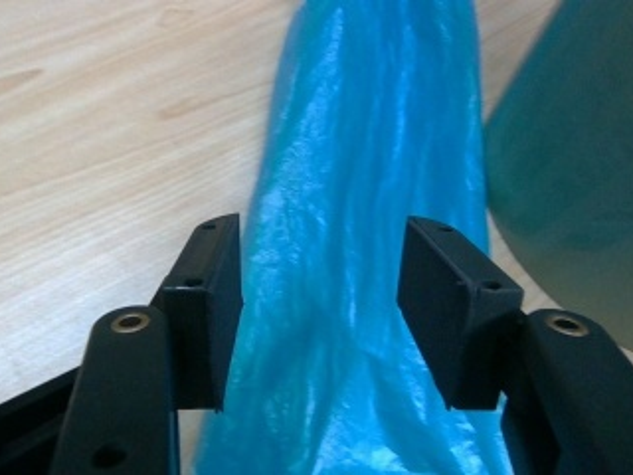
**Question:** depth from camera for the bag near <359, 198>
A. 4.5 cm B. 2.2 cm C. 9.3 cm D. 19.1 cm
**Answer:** D. 19.1 cm

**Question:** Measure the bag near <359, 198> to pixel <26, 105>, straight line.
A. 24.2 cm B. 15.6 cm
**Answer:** B. 15.6 cm

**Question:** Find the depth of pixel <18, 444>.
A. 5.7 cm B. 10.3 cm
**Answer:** A. 5.7 cm

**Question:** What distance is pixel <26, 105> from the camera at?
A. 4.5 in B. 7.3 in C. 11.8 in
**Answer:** B. 7.3 in

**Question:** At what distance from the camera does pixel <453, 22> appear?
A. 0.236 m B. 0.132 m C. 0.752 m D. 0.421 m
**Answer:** A. 0.236 m

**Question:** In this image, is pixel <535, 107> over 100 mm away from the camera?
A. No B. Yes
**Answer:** B. Yes

